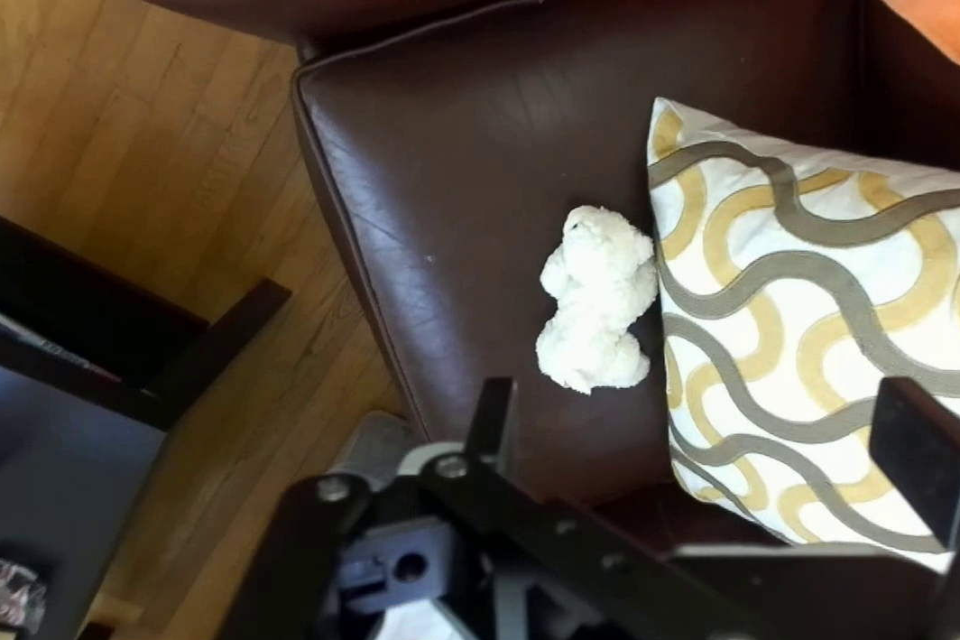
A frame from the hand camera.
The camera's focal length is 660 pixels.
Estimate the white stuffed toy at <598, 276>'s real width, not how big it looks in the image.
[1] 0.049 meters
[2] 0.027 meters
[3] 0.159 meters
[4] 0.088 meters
[4]
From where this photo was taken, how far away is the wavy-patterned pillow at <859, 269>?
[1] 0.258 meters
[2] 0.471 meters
[2]
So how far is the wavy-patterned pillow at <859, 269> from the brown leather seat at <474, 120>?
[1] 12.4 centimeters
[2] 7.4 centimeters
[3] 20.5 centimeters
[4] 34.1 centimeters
[4]
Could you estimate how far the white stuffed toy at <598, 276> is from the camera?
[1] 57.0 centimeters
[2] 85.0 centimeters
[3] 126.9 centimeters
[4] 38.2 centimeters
[1]
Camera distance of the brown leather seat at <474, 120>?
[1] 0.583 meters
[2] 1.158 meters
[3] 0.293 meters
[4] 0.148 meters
[1]
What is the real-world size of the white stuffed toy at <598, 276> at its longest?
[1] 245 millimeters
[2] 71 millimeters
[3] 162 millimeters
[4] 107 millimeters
[3]
